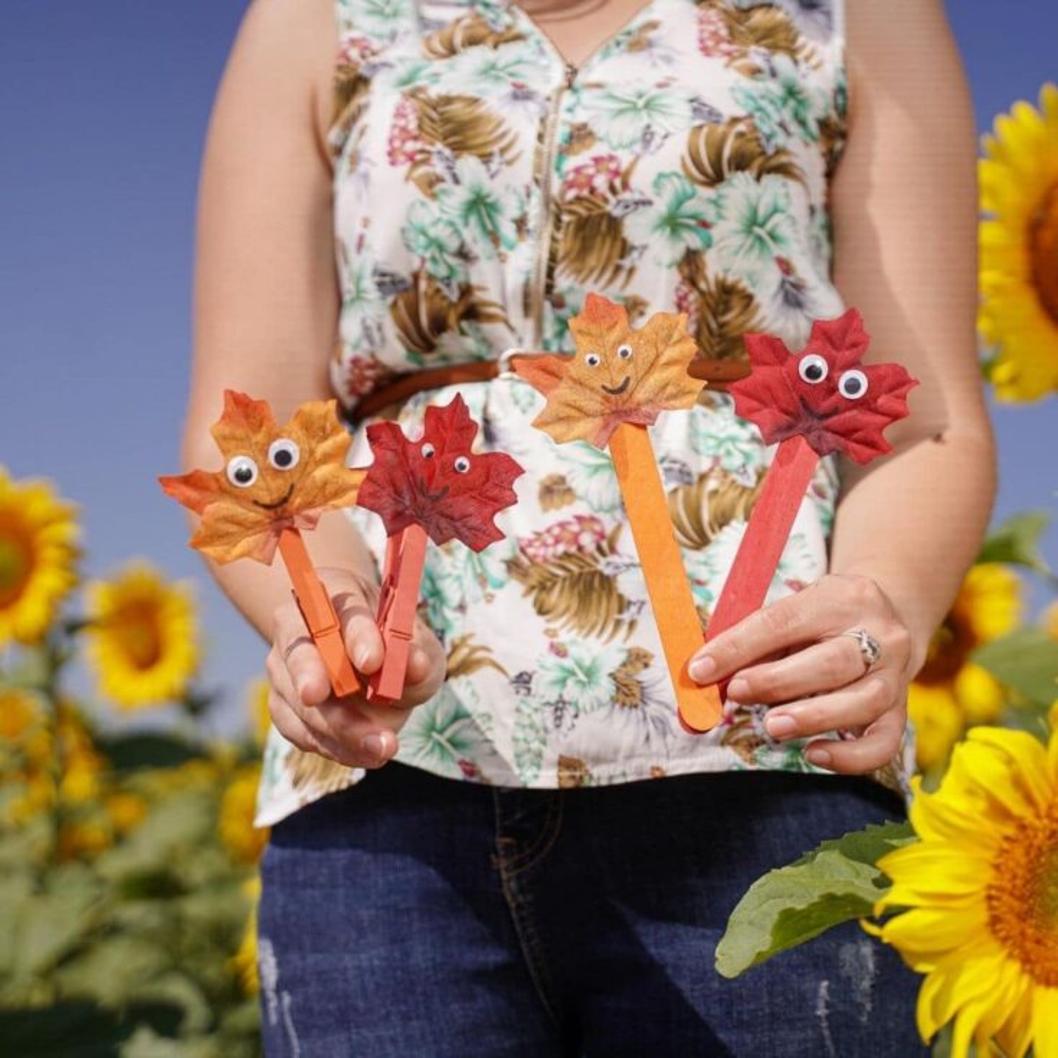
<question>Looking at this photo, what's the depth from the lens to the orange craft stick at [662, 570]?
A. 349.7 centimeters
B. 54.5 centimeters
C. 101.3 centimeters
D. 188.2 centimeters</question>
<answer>C</answer>
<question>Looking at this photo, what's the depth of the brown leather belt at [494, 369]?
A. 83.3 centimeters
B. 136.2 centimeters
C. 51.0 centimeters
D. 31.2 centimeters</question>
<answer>B</answer>
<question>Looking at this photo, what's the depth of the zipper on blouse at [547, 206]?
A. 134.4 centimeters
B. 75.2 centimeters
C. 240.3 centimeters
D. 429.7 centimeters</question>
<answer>A</answer>
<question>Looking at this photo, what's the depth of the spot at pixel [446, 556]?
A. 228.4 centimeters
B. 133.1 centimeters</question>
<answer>B</answer>
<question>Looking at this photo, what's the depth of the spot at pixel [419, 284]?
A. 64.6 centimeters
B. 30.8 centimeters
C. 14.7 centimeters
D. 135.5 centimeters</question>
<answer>D</answer>
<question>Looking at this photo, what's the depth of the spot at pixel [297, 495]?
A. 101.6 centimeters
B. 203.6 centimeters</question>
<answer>A</answer>
